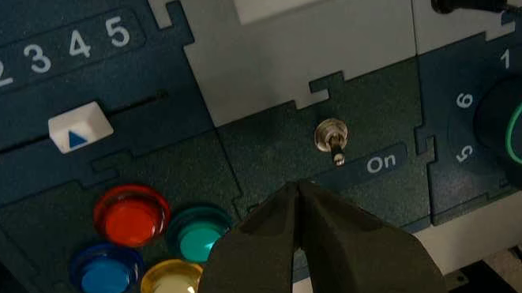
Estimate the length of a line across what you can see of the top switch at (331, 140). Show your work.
Physical size ≈ 1.6 cm
Edge pixels: (314, 138), (346, 143)
Size in pixels = √((346 - 314)² + (143 - 138)²) = 32 px
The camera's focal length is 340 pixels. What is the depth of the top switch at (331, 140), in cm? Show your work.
Distance from the camera = focal length × physical size / size in pixels = 340 × 1.6 / 32 = 17.0 cm
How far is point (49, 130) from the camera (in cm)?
12.2
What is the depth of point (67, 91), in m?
0.129
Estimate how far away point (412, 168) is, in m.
0.185
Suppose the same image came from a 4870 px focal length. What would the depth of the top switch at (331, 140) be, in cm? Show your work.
Distance from the camera = focal length × physical size / size in pixels = 4870 × 1.6 / 32 = 243.5 cm
